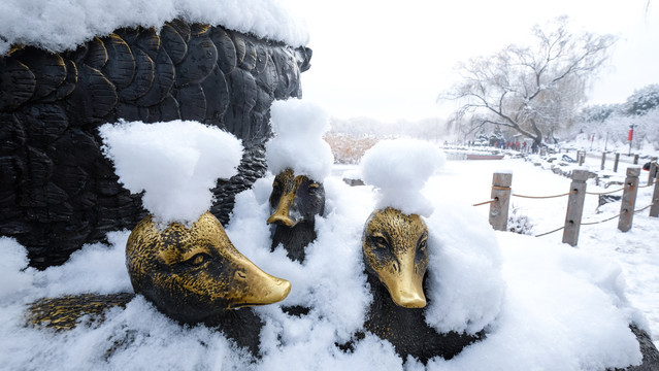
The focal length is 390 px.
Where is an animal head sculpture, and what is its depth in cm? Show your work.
Location: (196, 270)
Edges: (126, 249), (285, 297)
Span in pixels = sqrt((285 - 126)^2 + (297 - 249)^2) = 166 px
Actual span: about 16.7 cm
Depth = focal length * actual span / span in pixels = 390 * 16.7 / 166 = 39.2 cm
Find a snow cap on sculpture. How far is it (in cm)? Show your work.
Location: (171, 164)
Edges: (102, 148), (234, 174)
Span in pixels = sqrt((234 - 102)^2 + (174 - 148)^2) = 135 px
Actual span: about 12.9 cm
Depth = focal length * actual span / span in pixels = 390 * 12.9 / 135 = 37.3 cm
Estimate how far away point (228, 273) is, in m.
0.394
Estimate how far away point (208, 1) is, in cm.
47.8
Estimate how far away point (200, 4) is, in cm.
47.1
